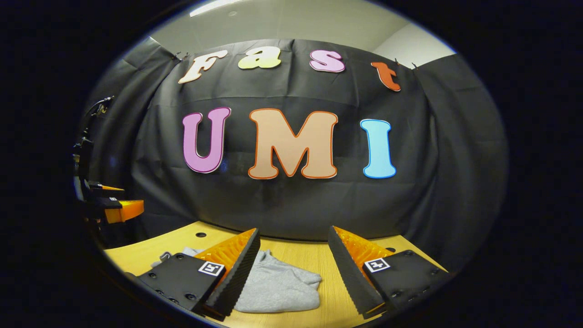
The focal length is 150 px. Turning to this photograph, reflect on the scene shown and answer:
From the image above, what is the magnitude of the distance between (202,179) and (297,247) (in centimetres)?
53.8

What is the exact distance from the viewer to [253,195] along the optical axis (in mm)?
569

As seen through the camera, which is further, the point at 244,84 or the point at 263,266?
the point at 244,84

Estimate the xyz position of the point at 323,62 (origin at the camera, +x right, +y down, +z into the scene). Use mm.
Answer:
(177, -666, 601)

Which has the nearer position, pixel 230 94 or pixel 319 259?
pixel 319 259

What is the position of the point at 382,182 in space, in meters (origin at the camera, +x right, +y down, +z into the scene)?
(0.384, 0.074, 0.532)

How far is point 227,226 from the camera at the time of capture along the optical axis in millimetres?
597

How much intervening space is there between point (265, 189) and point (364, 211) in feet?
1.373

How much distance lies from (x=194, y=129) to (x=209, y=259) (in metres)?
0.672

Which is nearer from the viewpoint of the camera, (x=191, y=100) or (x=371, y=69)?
(x=191, y=100)

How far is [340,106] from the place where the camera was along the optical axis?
57.5 cm

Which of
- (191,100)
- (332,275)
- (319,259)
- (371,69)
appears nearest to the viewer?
(332,275)

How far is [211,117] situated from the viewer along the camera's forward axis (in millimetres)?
556

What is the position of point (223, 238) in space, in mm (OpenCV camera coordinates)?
(-313, 371, 542)

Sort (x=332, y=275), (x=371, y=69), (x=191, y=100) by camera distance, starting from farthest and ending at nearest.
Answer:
(x=371, y=69), (x=191, y=100), (x=332, y=275)

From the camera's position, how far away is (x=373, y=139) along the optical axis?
22.14 inches

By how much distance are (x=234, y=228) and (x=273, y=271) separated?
12.77 inches

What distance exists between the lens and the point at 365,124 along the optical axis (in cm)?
57.1

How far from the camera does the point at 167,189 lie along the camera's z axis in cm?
53.8

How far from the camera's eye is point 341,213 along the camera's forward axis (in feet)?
1.764

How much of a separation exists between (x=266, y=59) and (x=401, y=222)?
3.915 ft

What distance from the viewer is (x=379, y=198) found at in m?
0.524

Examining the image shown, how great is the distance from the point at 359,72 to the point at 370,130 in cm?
43.1
